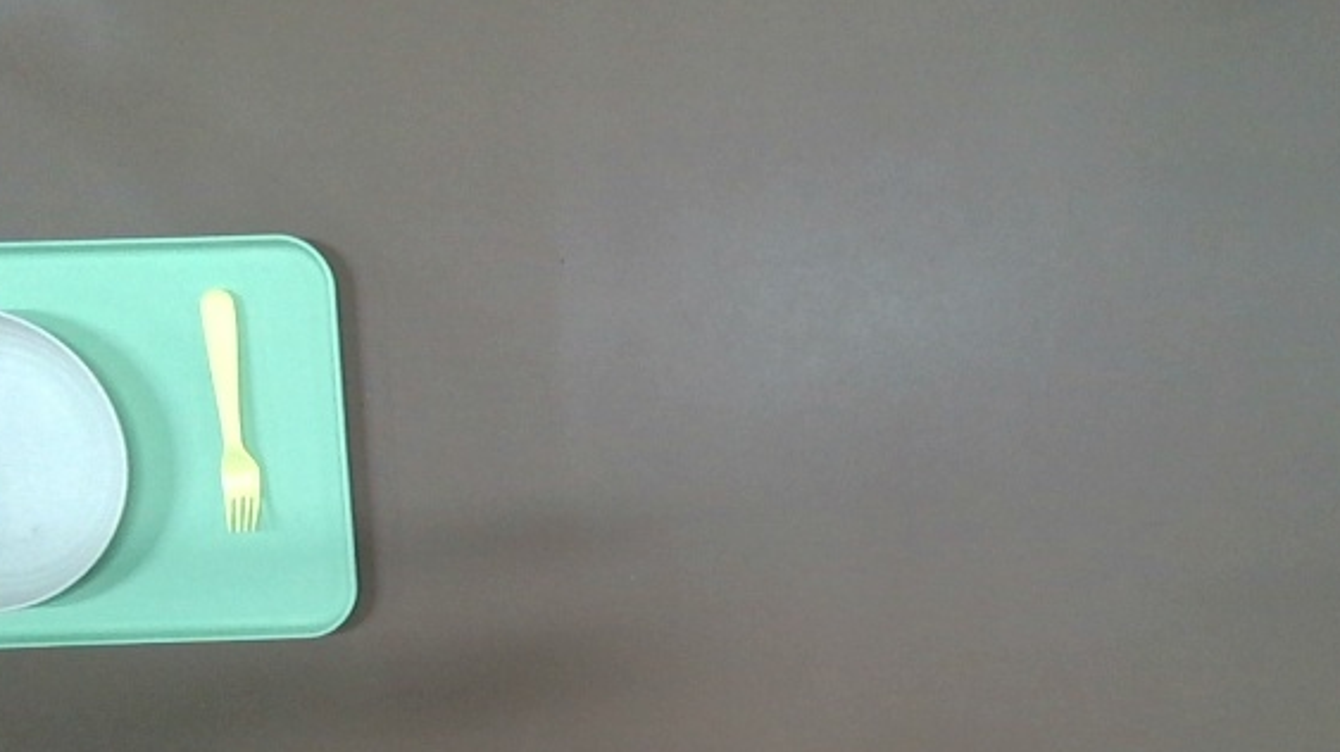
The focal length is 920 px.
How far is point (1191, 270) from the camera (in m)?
0.610
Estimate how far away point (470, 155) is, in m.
0.593
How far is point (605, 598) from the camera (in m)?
0.633
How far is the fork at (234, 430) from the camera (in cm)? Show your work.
Physical size ~ 16.1 cm
Opposite edges: (218, 288), (247, 532)
Apparent size = sqrt((247 - 218)**2 + (532 - 288)**2) = 246 px
Depth = focal length * physical size / apparent size = 920 * 16.1 / 246 = 60.2 cm
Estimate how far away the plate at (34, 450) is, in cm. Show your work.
Physical size ~ 18.7 cm
Opposite edges: (27, 322), (27, 605)
Apparent size = 605 - 322 = 283 px
Depth = focal length * physical size / apparent size = 920 * 18.7 / 283 = 60.8 cm
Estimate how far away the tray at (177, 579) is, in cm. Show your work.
Physical size ~ 26.7 cm
Opposite edges: (131, 241), (142, 641)
Apparent size = sqrt((142 - 131)**2 + (641 - 241)**2) = 400 px
Depth = focal length * physical size / apparent size = 920 * 26.7 / 400 = 61.4 cm
